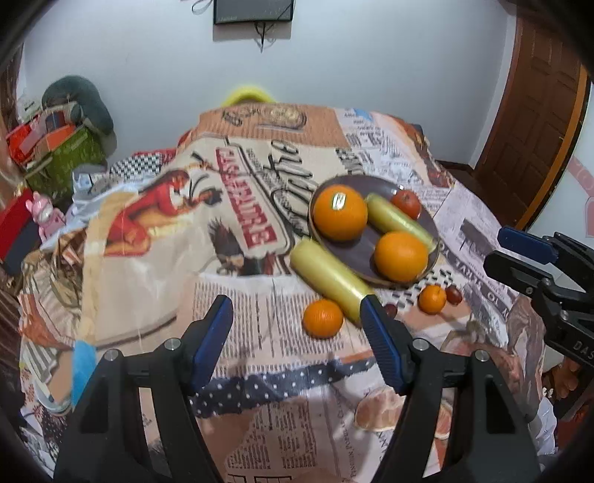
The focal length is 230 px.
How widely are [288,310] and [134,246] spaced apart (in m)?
0.20

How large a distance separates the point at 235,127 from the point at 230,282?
1.216 feet

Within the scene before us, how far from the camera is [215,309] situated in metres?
0.10

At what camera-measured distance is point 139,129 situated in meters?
1.02

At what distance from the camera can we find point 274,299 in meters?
0.23

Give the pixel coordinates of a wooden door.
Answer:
(538, 111)

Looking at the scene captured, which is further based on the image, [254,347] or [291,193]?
[291,193]

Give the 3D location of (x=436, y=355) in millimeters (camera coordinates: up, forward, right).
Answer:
(-42, 64, 50)

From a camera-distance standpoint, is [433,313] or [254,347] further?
[433,313]

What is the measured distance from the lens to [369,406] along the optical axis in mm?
148

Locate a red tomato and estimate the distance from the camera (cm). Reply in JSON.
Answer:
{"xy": [406, 203], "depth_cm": 28.5}

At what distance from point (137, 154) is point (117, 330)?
2.316ft

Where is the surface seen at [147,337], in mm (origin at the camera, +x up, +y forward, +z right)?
(-106, 193, -164)

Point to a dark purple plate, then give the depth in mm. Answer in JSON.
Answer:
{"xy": [358, 246], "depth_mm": 279}

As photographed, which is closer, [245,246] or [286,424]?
[286,424]

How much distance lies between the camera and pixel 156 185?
0.28 m

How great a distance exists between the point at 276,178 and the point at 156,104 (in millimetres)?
1177

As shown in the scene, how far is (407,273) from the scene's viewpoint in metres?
0.22

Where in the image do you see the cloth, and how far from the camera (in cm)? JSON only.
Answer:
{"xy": [241, 334], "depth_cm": 19.5}

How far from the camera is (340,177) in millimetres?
337

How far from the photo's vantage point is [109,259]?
210mm
